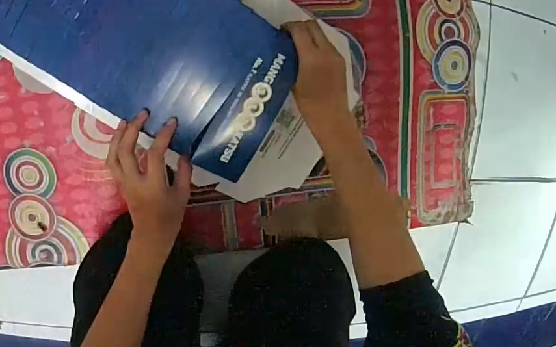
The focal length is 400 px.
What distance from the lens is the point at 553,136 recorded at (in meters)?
0.66

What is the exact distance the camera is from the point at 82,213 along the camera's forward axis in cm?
54.6

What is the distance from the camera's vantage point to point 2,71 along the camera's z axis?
460 mm

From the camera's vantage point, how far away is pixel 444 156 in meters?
0.62

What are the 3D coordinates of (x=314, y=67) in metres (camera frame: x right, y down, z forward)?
(0.040, -0.108, 0.404)

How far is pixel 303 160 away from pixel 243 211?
0.380 ft

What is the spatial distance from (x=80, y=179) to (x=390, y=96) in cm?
47.4

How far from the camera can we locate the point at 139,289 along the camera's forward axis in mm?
387

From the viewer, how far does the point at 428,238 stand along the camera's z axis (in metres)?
0.71

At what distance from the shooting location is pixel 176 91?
401mm

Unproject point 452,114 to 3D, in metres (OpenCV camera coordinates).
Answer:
(0.284, -0.094, 0.595)

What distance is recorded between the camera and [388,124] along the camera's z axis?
59.6 cm

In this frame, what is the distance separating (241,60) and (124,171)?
167 millimetres

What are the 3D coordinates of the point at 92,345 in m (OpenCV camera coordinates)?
(-0.182, 0.176, 0.346)

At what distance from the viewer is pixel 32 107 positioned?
48.2 cm
